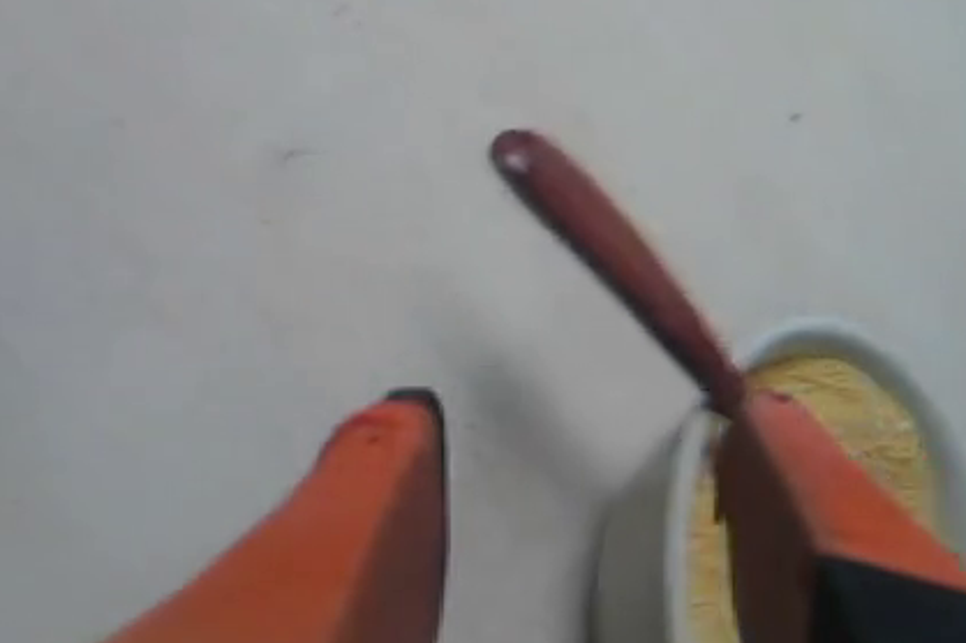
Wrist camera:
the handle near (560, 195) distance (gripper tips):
0.105 m
